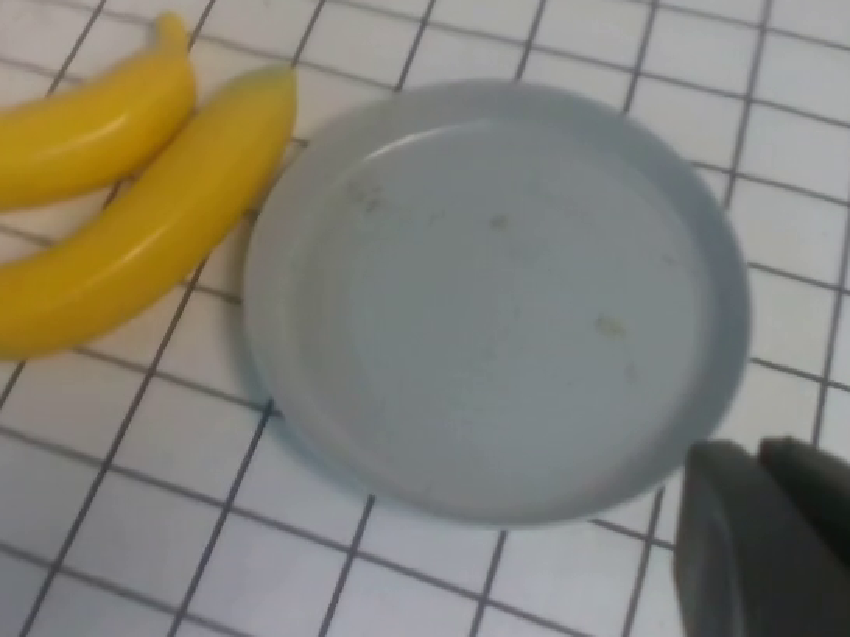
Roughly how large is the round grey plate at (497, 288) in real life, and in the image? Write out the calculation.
Real size ≈ 17.9 cm
Edge pixels: (246, 303), (748, 303)
Apparent size = 748 - 246 = 502 px
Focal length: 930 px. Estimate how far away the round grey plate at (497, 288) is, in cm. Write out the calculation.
Distance = focal length · real size / apparent size = 930 · 17.9 / 502 = 33.2 cm
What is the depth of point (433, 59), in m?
0.40
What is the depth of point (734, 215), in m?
0.36
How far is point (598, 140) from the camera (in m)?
0.37
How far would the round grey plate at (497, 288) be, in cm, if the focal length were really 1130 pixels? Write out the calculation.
Distance = focal length · real size / apparent size = 1130 · 17.9 / 502 = 40.3 cm
